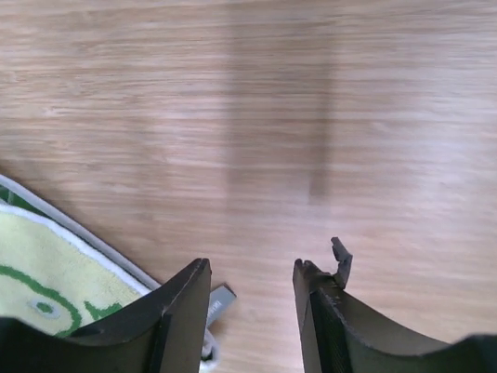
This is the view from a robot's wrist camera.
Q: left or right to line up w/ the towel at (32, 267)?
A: Left.
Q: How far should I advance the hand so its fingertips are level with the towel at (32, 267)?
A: Roughly 1.7 inches.
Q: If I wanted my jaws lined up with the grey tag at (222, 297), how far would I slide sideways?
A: 0.7 inches to the left.
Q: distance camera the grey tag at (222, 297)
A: Roughly 8.4 inches.
